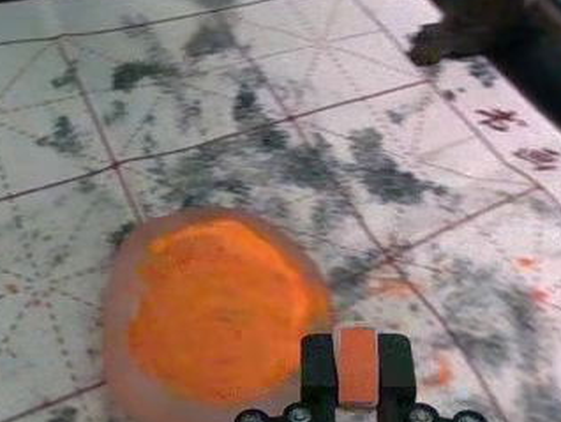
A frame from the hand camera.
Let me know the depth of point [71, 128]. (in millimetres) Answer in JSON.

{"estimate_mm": 350}

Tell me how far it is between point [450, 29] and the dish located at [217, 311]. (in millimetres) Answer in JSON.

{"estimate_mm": 231}

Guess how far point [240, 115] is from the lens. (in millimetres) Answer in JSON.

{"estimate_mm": 375}

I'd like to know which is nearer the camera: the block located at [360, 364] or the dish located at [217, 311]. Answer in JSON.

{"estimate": "block"}

